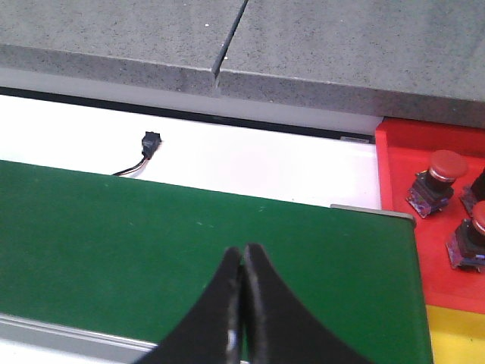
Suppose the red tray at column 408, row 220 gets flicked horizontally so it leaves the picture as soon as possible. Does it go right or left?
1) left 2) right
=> 2) right
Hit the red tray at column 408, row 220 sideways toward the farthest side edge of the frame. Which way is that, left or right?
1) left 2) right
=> 1) left
